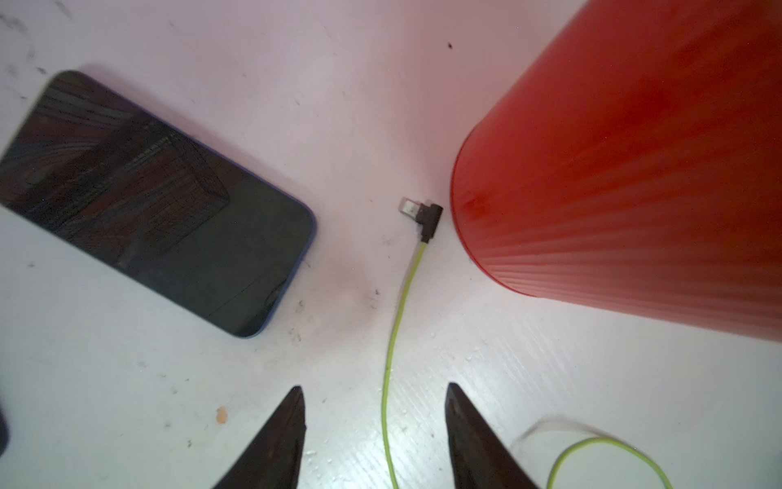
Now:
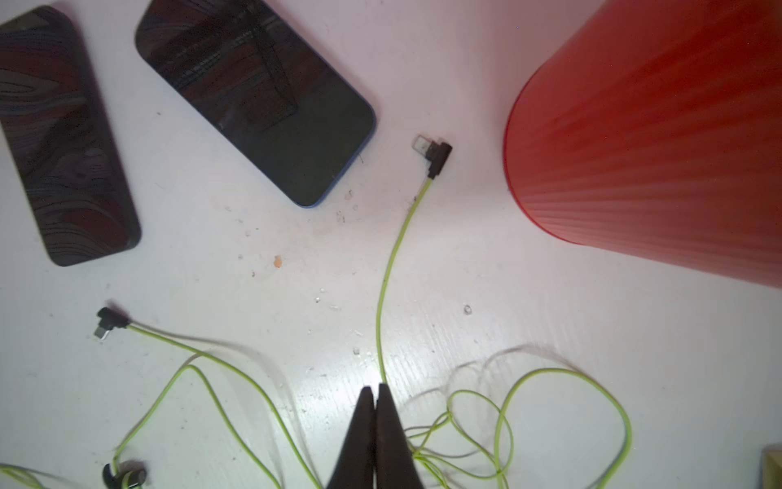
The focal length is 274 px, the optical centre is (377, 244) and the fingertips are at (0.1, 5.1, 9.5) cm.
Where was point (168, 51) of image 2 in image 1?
[39, 191]
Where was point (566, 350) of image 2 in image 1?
[577, 413]
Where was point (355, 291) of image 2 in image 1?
[330, 423]
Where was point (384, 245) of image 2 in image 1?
[353, 353]
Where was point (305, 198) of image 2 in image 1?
[246, 326]
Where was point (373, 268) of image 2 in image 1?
[346, 387]
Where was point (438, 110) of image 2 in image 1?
[376, 191]
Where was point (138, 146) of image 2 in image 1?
[2, 313]
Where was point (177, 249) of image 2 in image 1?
[70, 441]
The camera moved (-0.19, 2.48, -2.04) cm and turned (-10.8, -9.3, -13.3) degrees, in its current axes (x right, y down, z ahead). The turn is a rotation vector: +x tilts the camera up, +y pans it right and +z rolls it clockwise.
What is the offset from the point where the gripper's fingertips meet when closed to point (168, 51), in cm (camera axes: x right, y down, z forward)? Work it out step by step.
Match in image 1: (39, 191)
Lens distortion: small
With the camera's turn undone = (39, 191) rotated by (10.8, 9.3, 13.3) degrees = (137, 82)
Shift in x = 137 − 168 = -31 px
Pixels from centre = 137 − 377 = -240 px
Depth = (focal length × move right − pixels from centre × move ahead) / shift = (274 × (-0.19) − (-240) × (-2.04)) / (-31) = (-52.06 − 489.6) / (-31) = -541.66 / (-31) = 17.5 cm
Right of the camera ≈ -13.4 cm
Down from the camera ≈ -11.5 cm
Offset = (right, down, depth) − fingertips = (-13.4, -11.5, 17.5) − (0.1, 5.1, 9.5) = (-13.5, -16.6, 8.0) cm
Between the fingers? no
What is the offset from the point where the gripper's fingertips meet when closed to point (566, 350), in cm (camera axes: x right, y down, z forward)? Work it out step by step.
Match in image 1: (577, 413)
Lens distortion: small
With the camera's turn undone = (577, 413) rotated by (10.8, 9.3, 13.3) degrees = (584, 409)
Shift in y = 409 − 350 = 59 px
Pixels from centre = 409 − 244 = 165 px
Depth = (focal length × move down − pixels from centre × move ahead) / shift = (274 × 2.48 − 165 × (-2.04)) / 59 = (679.52 − (-336.6)) / 59 = 1016.12 / 59 = 17.2 cm
Right of the camera ≈ 11.9 cm
Down from the camera ≈ 6.3 cm
Offset = (right, down, depth) − fingertips = (11.9, 6.3, 17.2) − (0.1, 5.1, 9.5) = (11.8, 1.2, 7.7) cm
Between the fingers? no
